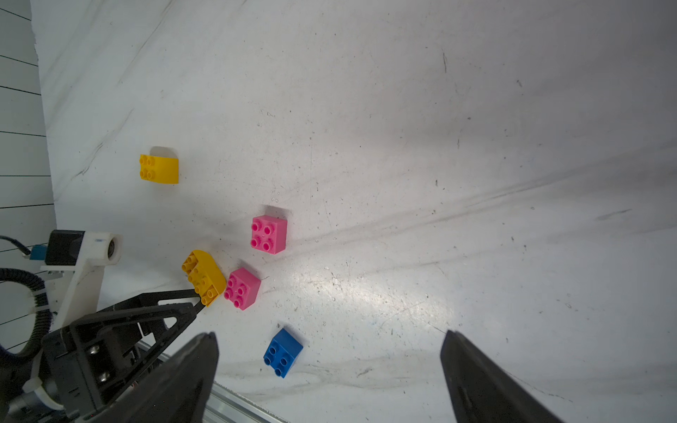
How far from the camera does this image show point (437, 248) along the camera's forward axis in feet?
0.65

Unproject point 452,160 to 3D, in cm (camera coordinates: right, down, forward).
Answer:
(9.7, -3.7, 18.6)

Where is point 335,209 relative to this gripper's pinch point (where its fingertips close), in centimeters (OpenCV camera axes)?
(0.6, -5.3, 13.7)

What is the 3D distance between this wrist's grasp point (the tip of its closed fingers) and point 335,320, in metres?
0.16

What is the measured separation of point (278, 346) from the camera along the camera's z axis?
0.26 m

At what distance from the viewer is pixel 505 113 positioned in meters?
0.17

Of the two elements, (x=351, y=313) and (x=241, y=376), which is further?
(x=241, y=376)

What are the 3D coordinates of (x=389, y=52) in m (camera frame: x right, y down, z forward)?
(0.050, -0.123, 0.196)

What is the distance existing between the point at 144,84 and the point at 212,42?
0.453 feet

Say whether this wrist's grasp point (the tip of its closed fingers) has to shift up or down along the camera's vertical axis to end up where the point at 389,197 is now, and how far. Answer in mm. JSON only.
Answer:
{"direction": "up", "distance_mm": 62}

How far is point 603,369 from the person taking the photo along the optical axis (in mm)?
162

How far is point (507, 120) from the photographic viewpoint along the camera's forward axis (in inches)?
6.65

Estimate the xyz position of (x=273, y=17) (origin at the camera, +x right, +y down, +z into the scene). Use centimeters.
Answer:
(-5.5, -18.0, 23.6)

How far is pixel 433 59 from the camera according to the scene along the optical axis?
0.18 m

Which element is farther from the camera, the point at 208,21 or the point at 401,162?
the point at 208,21

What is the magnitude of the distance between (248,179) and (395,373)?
0.24 meters

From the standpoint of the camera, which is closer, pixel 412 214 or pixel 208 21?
pixel 412 214

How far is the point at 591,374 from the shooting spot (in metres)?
0.17

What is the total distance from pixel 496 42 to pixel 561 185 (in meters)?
0.10

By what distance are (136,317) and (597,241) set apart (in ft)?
1.16

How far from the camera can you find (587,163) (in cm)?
15.4

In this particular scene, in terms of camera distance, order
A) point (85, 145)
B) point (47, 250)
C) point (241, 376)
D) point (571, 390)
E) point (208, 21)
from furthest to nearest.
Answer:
point (85, 145) > point (241, 376) > point (208, 21) > point (47, 250) > point (571, 390)

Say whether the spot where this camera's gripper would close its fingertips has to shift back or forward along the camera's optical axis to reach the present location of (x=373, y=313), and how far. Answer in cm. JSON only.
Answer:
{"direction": "forward", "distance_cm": 13.3}

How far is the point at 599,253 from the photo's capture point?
0.16 meters

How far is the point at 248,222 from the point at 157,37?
10.21 inches

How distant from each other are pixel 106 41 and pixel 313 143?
38.3cm

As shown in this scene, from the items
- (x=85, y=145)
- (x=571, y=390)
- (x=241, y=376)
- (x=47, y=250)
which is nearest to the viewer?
(x=571, y=390)
